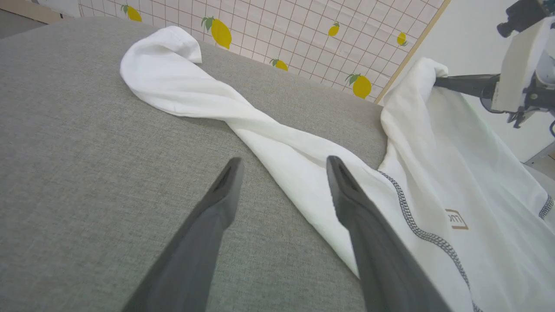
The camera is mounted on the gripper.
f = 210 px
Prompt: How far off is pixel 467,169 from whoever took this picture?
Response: 9.5 inches

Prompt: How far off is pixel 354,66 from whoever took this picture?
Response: 31.9 inches

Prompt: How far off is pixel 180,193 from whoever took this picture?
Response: 5.7 inches

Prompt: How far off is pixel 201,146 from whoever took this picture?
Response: 6.9 inches

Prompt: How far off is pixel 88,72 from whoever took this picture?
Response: 8.1 inches

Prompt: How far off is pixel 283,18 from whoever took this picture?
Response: 28.9 inches

